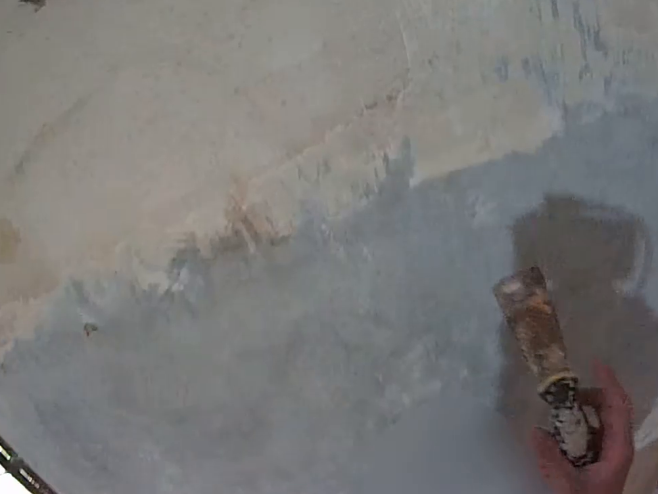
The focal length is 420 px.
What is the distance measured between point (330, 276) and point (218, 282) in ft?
0.261

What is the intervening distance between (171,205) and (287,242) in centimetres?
8.2

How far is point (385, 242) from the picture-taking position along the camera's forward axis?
0.292m

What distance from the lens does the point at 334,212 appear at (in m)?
0.278

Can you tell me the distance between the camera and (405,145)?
0.869 ft

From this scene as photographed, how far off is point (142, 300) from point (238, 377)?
100mm

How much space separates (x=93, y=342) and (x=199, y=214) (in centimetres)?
14.0

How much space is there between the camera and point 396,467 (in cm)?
41.0

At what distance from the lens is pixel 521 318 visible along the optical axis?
0.269 meters

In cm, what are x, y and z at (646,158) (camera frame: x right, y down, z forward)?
(27.7, -9.2, 28.7)

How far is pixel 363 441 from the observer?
0.380 m

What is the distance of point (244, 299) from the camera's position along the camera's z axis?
0.294 m

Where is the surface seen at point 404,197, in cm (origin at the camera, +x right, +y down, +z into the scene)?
(5.1, -3.4, 28.0)

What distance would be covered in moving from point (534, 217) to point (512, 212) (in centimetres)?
2.2

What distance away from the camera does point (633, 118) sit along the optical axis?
0.887 feet

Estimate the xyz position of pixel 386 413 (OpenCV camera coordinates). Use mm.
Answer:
(53, 157, 367)

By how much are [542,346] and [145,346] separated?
11.78 inches

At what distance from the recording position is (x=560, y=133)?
272 mm
